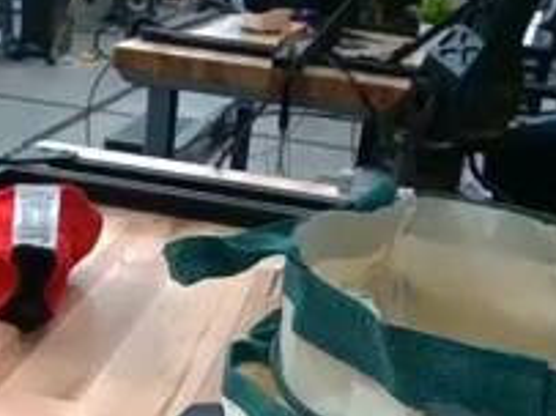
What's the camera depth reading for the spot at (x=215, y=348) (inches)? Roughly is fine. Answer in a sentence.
It's about 22 in away.
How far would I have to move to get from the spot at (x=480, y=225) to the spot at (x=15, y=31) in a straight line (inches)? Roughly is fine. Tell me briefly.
204 in or so.
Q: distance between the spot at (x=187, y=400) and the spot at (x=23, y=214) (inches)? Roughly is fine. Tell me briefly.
Straight line: 6 in.
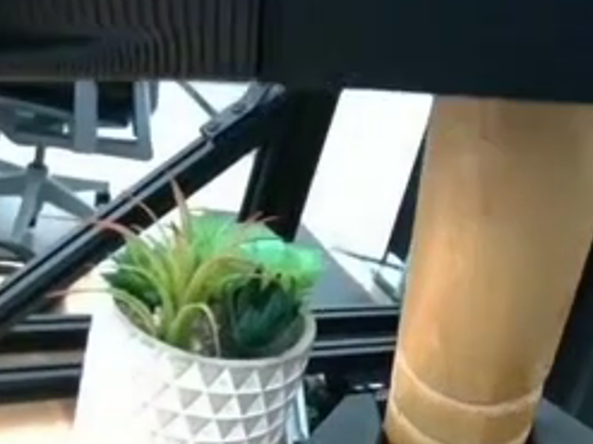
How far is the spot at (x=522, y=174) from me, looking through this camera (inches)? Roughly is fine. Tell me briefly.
Estimated at 3 in.
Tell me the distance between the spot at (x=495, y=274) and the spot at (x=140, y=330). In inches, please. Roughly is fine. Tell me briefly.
Straight line: 15 in.
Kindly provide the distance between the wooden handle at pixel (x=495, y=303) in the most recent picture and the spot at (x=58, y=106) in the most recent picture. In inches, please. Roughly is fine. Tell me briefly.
Looks like 97 in.
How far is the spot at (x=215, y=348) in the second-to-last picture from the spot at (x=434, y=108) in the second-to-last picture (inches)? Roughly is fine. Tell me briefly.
11 in or so.
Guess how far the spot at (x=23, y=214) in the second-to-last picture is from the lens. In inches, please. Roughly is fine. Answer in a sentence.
I'd estimate 20 in.
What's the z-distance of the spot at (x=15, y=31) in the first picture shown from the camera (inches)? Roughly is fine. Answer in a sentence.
The depth is 204 in.
